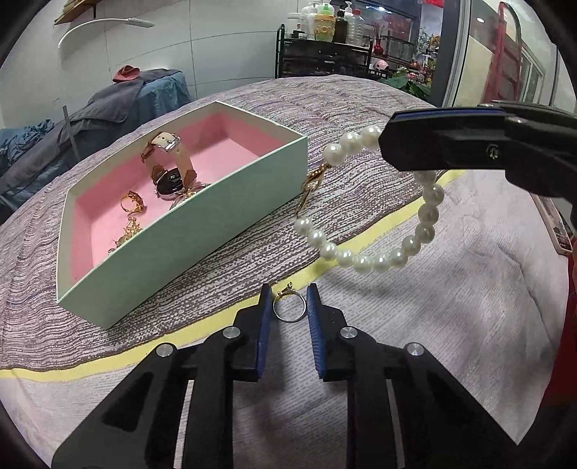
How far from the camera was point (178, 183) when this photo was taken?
7.18 inches

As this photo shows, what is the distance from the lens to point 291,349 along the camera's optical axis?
104mm

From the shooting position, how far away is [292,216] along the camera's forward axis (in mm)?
162

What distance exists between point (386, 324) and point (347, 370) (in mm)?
55

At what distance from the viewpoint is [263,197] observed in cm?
14.8

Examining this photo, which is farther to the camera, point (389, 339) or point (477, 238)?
point (477, 238)

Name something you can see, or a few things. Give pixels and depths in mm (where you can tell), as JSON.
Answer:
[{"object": "pearl bracelet", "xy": [382, 258]}, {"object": "watch", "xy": [170, 170], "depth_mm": 210}, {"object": "thin silver ring", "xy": [289, 310]}, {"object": "purple striped blanket", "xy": [252, 253], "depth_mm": 143}, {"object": "yellow edge band", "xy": [379, 231]}]

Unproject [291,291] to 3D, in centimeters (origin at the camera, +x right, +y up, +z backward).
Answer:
(0.2, -3.4, -12.6)

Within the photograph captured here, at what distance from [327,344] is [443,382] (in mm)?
47

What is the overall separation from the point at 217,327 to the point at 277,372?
4.2 centimetres

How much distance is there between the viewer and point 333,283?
0.416 feet

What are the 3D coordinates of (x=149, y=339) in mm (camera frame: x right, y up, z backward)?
(-87, -67, -107)

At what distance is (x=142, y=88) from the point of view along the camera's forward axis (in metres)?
0.543

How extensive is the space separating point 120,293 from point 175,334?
4.3 cm

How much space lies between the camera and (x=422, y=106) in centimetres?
36.1

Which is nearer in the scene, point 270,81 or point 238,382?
point 238,382

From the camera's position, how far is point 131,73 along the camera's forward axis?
20.47 inches

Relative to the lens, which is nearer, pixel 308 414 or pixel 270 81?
pixel 308 414
